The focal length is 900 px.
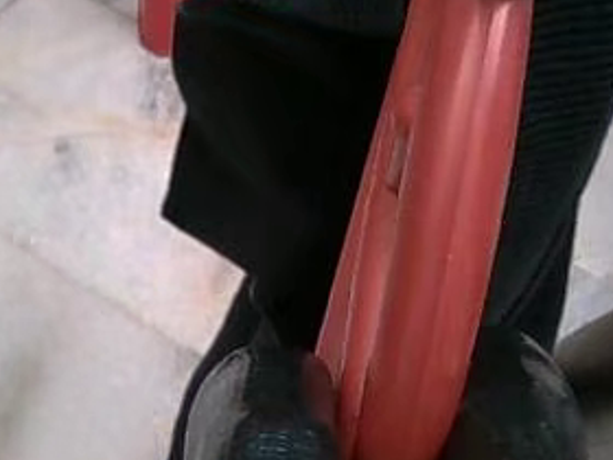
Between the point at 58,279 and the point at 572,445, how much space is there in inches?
33.01

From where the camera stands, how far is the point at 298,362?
0.256 feet

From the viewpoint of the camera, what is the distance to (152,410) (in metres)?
0.807

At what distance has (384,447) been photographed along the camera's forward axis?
74 millimetres

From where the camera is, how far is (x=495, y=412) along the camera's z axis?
7.2 centimetres

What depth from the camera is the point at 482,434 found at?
6.9 cm

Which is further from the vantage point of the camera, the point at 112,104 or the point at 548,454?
the point at 112,104

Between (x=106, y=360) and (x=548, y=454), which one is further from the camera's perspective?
(x=106, y=360)

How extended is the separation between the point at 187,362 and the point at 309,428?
2.589 ft

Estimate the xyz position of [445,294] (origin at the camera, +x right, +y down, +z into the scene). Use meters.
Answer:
(0.011, 0.005, 0.073)

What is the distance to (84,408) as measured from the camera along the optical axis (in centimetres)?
79.7

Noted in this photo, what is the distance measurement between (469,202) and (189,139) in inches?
4.89

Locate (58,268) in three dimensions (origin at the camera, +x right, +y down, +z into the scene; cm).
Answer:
(-24.6, 4.0, 87.0)

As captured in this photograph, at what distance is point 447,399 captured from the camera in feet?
0.242

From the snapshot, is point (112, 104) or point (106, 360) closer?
point (106, 360)

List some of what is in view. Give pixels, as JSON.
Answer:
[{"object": "red hanger", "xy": [438, 217]}]

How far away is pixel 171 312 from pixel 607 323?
545mm

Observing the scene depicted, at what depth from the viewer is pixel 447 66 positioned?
0.073 meters
